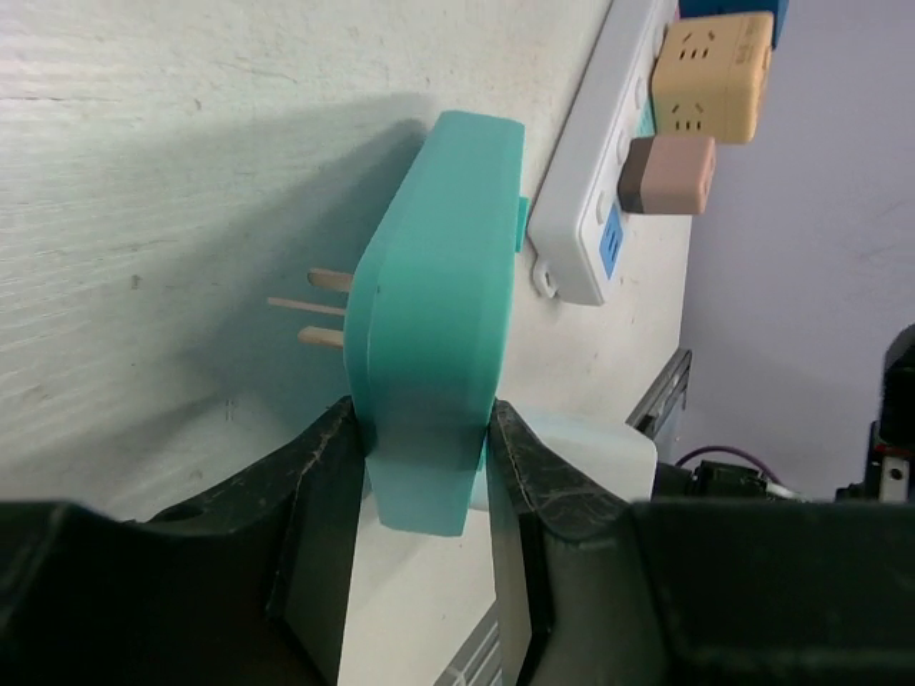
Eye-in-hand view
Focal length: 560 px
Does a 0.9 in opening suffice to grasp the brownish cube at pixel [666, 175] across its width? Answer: nope
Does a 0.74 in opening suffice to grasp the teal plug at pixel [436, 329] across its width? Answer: nope
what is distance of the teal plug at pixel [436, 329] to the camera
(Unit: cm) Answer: Depth: 10.6 cm.
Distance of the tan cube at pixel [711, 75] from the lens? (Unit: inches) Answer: Approximately 12.8 in.
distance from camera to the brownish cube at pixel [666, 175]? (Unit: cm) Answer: Around 31.2 cm.
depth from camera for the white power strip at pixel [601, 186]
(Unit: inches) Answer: I'd say 11.7 in.
